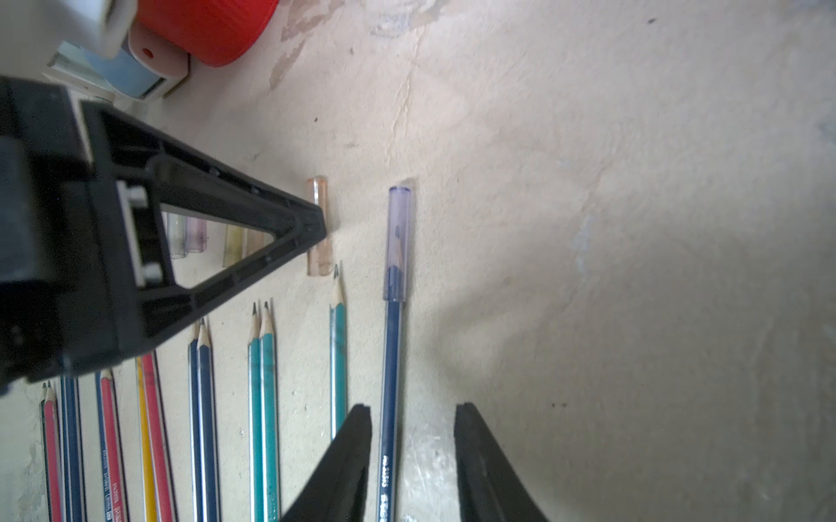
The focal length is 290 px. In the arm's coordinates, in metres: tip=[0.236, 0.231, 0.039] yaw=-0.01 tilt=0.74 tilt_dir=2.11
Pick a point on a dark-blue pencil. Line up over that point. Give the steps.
Dark-blue pencil: at (392, 362)
Spot straight below the gripper: (444, 401)
Error right in the picture ≈ -0.022 m
Error up in the picture ≈ 0.013 m
Picture right, in the arm's axes = (cos(yaw), sin(yaw)) = (cos(-0.01), sin(-0.01)) = (1.000, -0.010)
Picture up, in the arm's axes = (-sin(yaw), cos(yaw)) = (0.010, 1.000)
Move = error right · picture right + error up · picture up = -0.022 · (1.000, -0.010) + 0.013 · (0.010, 1.000) = (-0.022, 0.013) m
Goal = tip + move = (0.236, 0.231) + (-0.022, 0.013) = (0.214, 0.244) m
Length of the move = √((-0.022)² + 0.013²) = 0.026 m
Lined up before the move (within 0.02 m)? 0.026 ≥ 0.02, so no
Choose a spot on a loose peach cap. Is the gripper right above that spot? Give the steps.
Loose peach cap: at (318, 259)
Spot straight below the gripper: (444, 401)
Error right in the picture ≈ -0.068 m
Error up in the picture ≈ 0.058 m
Picture right, in the arm's axes = (cos(yaw), sin(yaw)) = (cos(-0.01), sin(-0.01)) = (1.000, -0.010)
Picture up, in the arm's axes = (-sin(yaw), cos(yaw)) = (0.010, 1.000)
Move = error right · picture right + error up · picture up = -0.068 · (1.000, -0.010) + 0.058 · (0.010, 1.000) = (-0.067, 0.059) m
Goal = tip + move = (0.236, 0.231) + (-0.067, 0.059) = (0.169, 0.290) m
Length of the move = √((-0.067)² + 0.059²) = 0.089 m
Lined up (within 0.02 m)? 0.089 ≥ 0.02, so no
